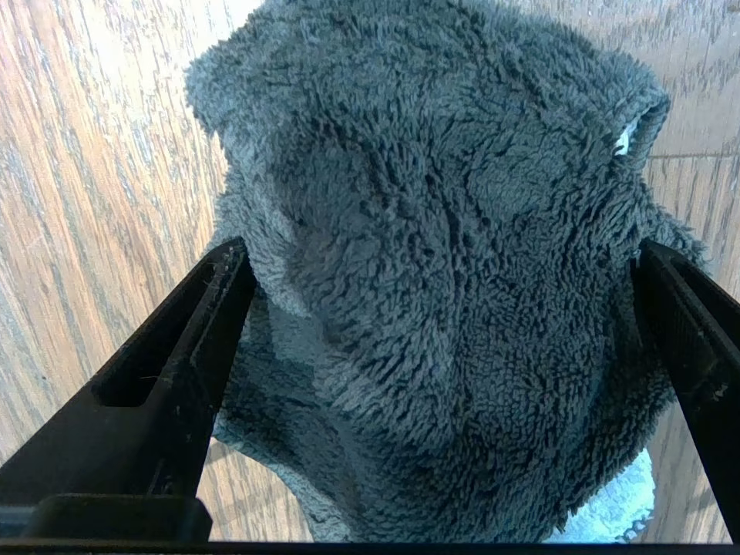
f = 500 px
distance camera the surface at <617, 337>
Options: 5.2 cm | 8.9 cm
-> 8.9 cm
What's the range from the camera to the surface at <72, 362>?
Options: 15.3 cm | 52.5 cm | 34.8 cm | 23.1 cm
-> 15.3 cm
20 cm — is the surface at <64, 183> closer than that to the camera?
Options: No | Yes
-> Yes
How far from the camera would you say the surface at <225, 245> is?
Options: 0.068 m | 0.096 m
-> 0.096 m
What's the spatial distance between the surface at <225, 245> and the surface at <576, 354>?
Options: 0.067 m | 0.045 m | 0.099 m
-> 0.067 m
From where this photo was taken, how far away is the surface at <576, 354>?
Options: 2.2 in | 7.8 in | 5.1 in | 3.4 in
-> 3.4 in
